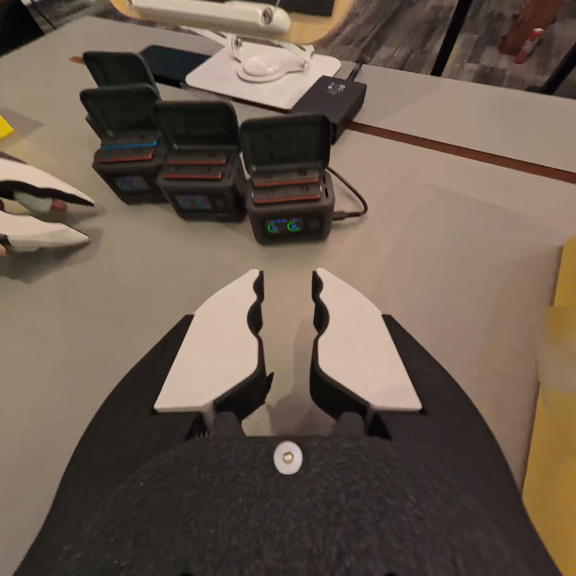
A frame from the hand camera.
1. whats closer to the camera the surface at (484, 237) or the surface at (363, 48)
The surface at (484, 237).
2. which of the surface at (97, 106) and the surface at (23, 40) does the camera see from farther away
The surface at (23, 40).
3. What distance is the surface at (469, 264) from the camera at?
22.4 centimetres.
4. Which is farther away in this picture, the surface at (535, 137) or the surface at (273, 191)?
The surface at (535, 137).
5. Straight-line distance, the surface at (484, 237) to the surface at (535, 137)?
18.5 centimetres.
